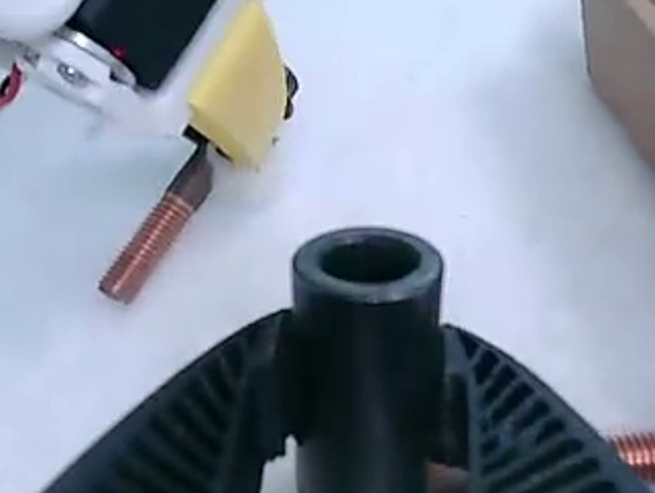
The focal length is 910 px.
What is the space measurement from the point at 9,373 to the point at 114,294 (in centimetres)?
3.3

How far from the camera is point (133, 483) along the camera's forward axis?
0.10 meters

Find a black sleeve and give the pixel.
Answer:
(365, 292)

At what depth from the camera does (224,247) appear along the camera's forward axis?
9.32 inches

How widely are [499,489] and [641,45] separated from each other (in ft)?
0.46

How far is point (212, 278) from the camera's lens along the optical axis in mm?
231

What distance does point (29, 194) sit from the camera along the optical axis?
26.8cm

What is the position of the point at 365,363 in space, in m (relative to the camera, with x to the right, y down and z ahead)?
(0.005, 0.015, 0.118)

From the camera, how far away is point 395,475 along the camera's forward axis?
5.01 inches

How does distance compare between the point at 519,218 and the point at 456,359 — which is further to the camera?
the point at 519,218

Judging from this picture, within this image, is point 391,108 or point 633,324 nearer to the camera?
point 633,324

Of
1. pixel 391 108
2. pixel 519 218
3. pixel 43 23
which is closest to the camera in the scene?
pixel 43 23

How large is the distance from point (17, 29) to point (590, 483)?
125mm

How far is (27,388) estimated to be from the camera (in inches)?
8.61

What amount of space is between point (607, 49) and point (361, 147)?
0.230 ft

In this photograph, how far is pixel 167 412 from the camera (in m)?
0.11

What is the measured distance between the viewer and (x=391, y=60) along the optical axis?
0.28 meters

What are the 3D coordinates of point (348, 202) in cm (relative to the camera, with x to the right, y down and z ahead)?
(0.6, -1.1, 23.9)
